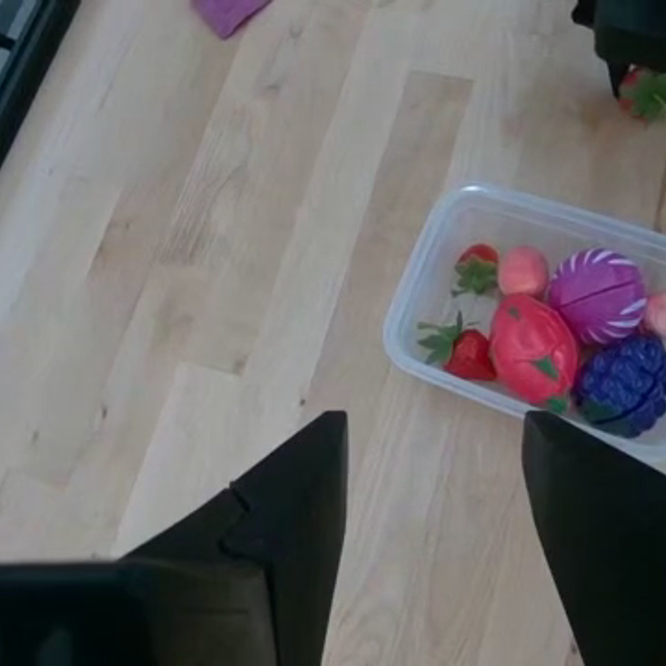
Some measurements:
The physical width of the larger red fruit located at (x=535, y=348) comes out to 1.9 inches.
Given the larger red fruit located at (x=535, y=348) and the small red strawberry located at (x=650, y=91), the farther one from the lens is the small red strawberry.
